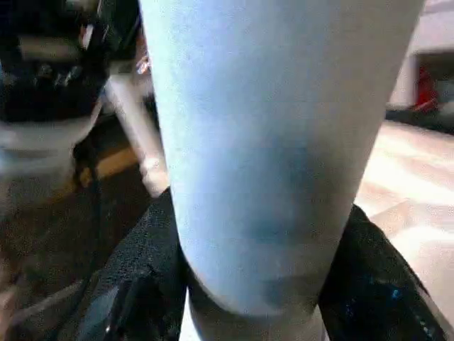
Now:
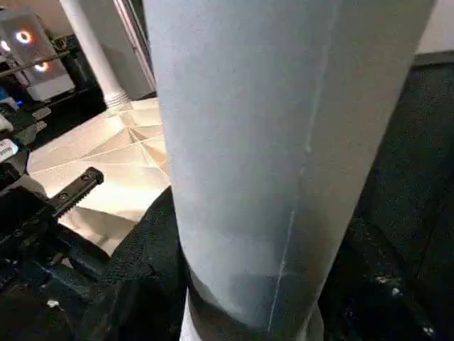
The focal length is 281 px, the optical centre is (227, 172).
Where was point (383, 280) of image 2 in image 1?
on the gripper
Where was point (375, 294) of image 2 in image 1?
on the gripper
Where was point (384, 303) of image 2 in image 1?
on the gripper
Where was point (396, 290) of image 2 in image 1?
on the gripper
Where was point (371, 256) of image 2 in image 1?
on the gripper
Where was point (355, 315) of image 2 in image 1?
on the gripper
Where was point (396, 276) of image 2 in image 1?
on the gripper
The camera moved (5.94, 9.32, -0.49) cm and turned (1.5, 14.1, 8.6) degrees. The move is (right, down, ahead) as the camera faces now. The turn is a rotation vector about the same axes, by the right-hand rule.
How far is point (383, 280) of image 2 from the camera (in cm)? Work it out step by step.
In image 1: it moves with the camera, so can't triangulate
Depth ≈ 6.1 cm
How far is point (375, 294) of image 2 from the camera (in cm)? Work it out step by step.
In image 1: it moves with the camera, so can't triangulate
Depth ≈ 6.2 cm
